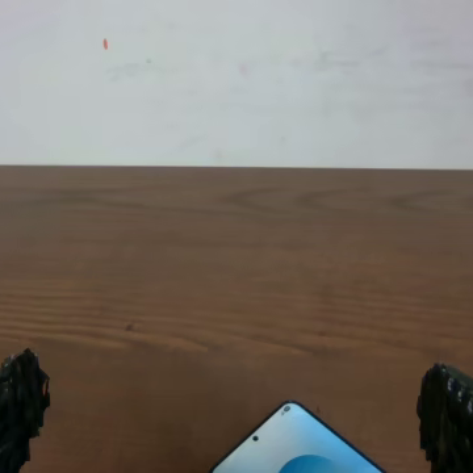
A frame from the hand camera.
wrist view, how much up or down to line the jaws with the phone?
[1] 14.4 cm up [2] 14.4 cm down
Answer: [2]
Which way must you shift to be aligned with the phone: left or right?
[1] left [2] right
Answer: [2]
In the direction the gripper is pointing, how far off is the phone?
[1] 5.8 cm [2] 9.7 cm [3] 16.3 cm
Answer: [2]
